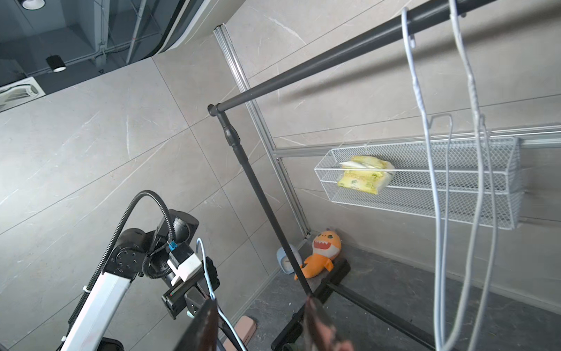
The actual distance between the spot at (43, 260) and the spot at (135, 156) is close to 0.356 m.
Comparing how far the spot at (309, 233) and the spot at (95, 206) are from the camera, the nearer is the spot at (95, 206).
From where the picture was taken, the spot at (182, 349) is about 0.065 m away.
The camera is separated from the spot at (43, 260) by 0.605 m.
The z-distance from the camera to the spot at (278, 183) is 1.121 m.
